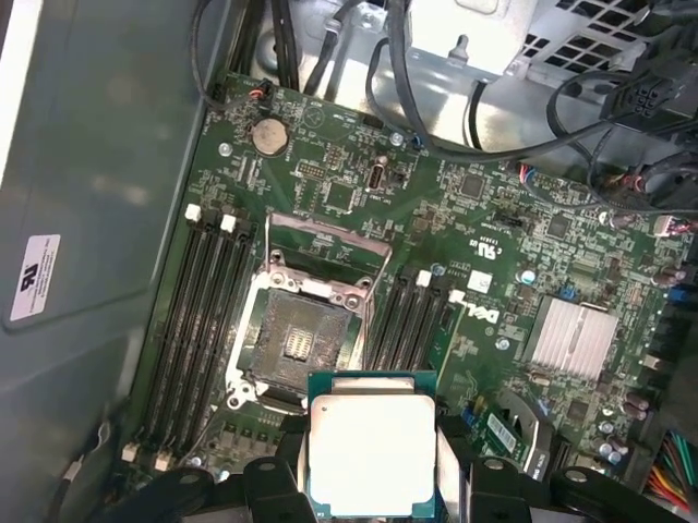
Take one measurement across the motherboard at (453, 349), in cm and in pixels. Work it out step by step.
Real size ≈ 30.6 cm
Edge pixels: (163, 275), (641, 397)
Size in the image = √((641 − 163)² + (397 − 275)²) = 493 px
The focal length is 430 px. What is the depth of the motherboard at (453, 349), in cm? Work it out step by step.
Depth = focal length × real size ÷ size in the image = 430 × 30.6 ÷ 493 = 26.7 cm
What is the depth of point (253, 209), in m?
0.259
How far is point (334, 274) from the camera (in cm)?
26.3
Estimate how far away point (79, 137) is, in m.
0.150
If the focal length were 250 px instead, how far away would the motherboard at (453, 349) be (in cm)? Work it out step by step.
Depth = focal length × real size ÷ size in the image = 250 × 30.6 ÷ 493 = 15.5 cm
